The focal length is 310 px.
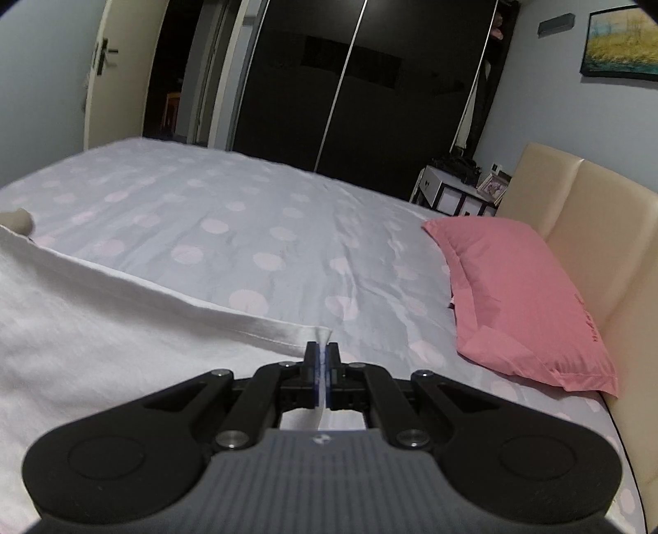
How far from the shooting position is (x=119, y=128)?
66.22 inches

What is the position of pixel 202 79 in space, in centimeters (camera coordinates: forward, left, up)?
(260.1, 131.9, 214.1)

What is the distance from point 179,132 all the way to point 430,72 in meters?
2.731

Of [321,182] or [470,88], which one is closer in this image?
[321,182]

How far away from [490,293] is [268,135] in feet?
6.305

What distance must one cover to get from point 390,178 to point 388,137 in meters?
0.297

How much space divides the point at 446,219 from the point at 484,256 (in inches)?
11.18

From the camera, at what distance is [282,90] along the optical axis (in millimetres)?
1848

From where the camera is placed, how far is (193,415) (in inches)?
2.43

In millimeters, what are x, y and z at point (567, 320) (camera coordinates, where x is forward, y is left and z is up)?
(540, -551, -95)

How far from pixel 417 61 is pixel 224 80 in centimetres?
134.1

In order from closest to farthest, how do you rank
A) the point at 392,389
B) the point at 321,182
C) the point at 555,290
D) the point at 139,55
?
1. the point at 392,389
2. the point at 555,290
3. the point at 321,182
4. the point at 139,55

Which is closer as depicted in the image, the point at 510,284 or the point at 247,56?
the point at 510,284

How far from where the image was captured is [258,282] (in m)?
0.567

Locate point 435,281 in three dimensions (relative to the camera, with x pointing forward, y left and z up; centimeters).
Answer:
(78.1, -29.0, -0.7)

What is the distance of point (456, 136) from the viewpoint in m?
1.864

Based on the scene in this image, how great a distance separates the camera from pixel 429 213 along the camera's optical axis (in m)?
1.281

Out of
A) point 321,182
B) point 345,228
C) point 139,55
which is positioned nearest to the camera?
point 345,228

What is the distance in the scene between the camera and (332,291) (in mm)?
612

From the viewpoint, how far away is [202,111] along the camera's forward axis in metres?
2.871

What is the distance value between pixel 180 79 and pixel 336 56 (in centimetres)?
220.1

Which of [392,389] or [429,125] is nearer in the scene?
[392,389]

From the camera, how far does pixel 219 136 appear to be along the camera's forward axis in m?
2.004
